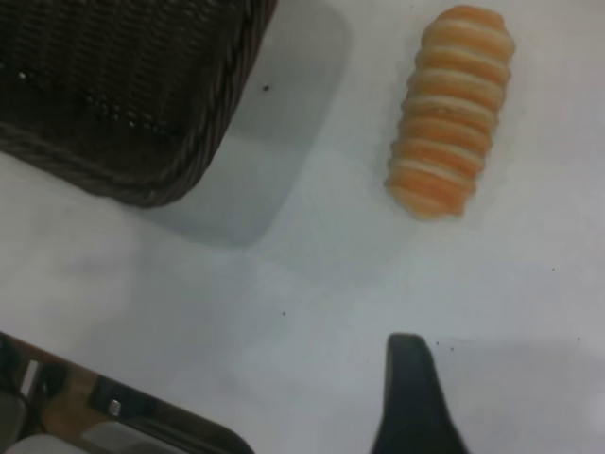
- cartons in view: No
- pixel of the bread: (450, 111)
